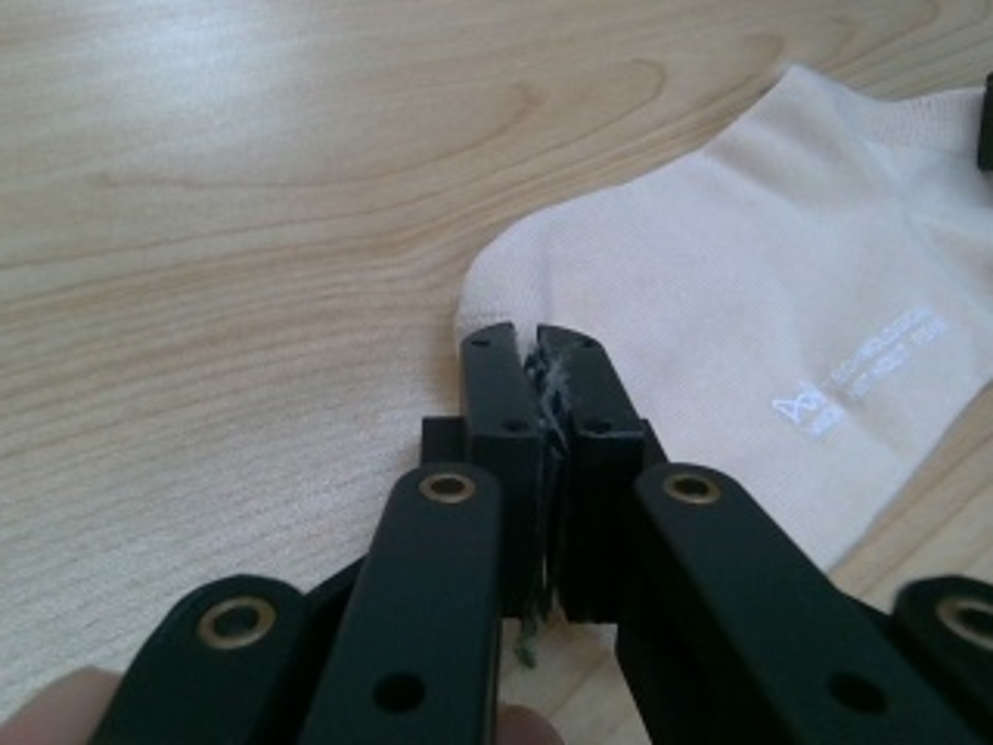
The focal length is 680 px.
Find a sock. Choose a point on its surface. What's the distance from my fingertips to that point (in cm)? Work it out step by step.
Where the fingertips would meet: at (516, 417), depth ≈ 11.4 cm
Sock: at (814, 277), depth ≈ 14.9 cm
Forward = object depth − fingertip depth = 14.9 − 11.4 = 3.5 cm
Right of the fingertips ≈ 6.9 cm
Down from the fingertips ≈ -2.9 cm
Total distance = √(forward² + right² + down²) = √(3.5² + 6.9² + (-2.9)²) = 8.3 cm
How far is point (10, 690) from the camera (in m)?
0.087
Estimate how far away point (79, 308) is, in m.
0.112
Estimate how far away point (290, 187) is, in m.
0.133
